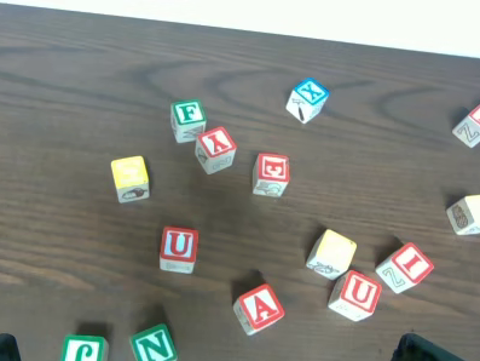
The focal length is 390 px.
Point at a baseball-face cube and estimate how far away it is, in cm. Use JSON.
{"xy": [215, 145], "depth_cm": 38.4}
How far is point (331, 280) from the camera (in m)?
0.37
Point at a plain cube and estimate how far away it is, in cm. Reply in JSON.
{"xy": [473, 213], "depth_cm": 37.8}
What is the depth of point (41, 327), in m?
0.33
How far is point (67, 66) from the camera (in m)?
0.45
